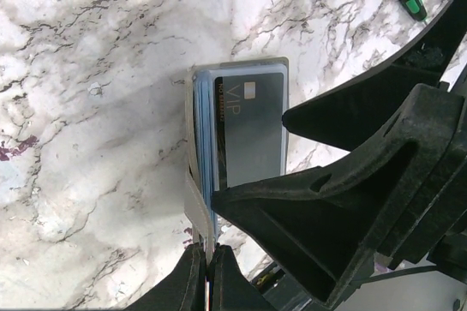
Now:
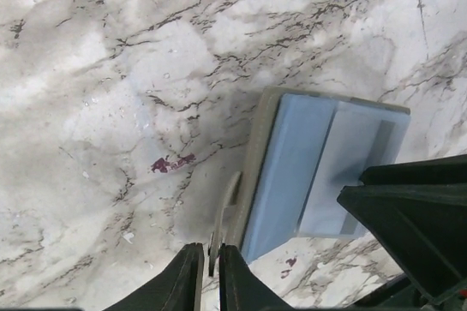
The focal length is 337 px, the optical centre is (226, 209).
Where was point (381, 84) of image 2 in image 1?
[230, 34]
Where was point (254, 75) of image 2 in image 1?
[77, 43]
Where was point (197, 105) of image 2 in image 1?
[20, 83]
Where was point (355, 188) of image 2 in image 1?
moved
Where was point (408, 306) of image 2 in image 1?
hidden
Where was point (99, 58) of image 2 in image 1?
out of view
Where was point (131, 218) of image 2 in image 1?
out of view
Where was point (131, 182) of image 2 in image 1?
out of view
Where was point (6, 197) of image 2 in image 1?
out of view
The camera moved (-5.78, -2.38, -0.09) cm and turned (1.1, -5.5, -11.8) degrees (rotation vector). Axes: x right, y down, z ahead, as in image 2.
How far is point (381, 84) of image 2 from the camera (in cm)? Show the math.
Same point in image 1: (230, 34)
Lens distortion: small
With the camera's turn undone = (230, 34) rotated by (-1.1, 5.5, 11.8) degrees = (297, 48)
Shift in x = 297 - 381 = -84 px
Pixels from centre = 297 - 226 = 71 px
Depth = (focal length * move right - pixels from centre * move ahead) / shift = (337 * (-5.78) - 71 * (-0.09)) / (-84) = (-1947.86 - (-6.39)) / (-84) = -1941.47 / (-84) = 23.1 cm
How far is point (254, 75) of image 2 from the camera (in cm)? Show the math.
Same point in image 1: (77, 43)
Lens distortion: small
With the camera's turn undone = (77, 43) rotated by (-1.1, 5.5, 11.8) degrees = (150, 33)
Shift in x = 150 - 254 = -104 px
Pixels from centre = 150 - 226 = -76 px
Depth = (focal length * move right - pixels from centre * move ahead) / shift = (337 * (-5.78) - (-76) * (-0.09)) / (-104) = (-1947.86 - 6.84) / (-104) = -1954.7 / (-104) = 18.8 cm
